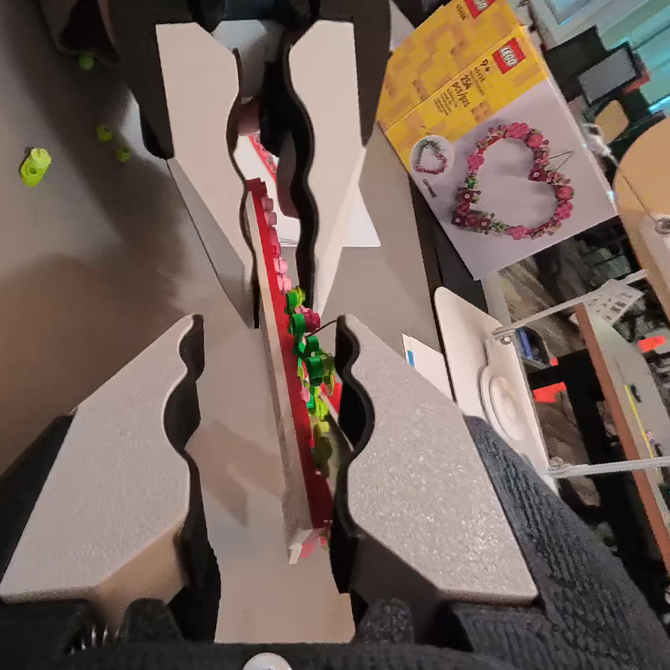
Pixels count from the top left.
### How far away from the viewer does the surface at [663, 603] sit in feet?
Roughly 4.4 feet

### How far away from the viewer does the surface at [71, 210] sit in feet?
Roughly 0.6 feet

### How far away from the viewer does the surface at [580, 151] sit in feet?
Roughly 1.5 feet

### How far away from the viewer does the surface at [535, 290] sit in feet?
Roughly 13.1 feet

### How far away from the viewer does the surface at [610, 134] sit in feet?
Roughly 15.0 feet

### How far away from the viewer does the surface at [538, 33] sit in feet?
Roughly 18.0 feet

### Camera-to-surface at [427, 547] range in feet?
Roughly 0.2 feet

